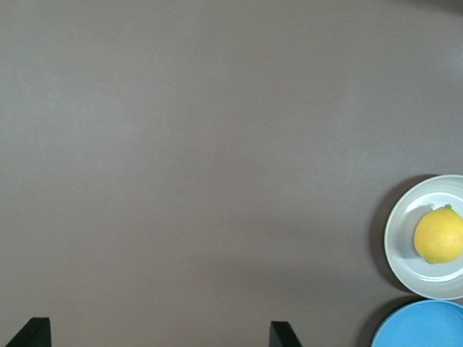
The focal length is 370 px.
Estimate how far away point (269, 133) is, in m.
0.583
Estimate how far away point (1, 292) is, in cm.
60.3
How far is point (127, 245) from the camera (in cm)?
59.7
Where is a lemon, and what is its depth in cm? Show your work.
Position in the image: (442, 232)
Edge pixels: (420, 255), (461, 217)
Apparent size = √((461 − 420)² + (255 − 217)²) = 56 px
Real size ≈ 7.7 cm
Depth = focal length × real size ÷ apparent size = 370 × 7.7 ÷ 56 = 50.9 cm
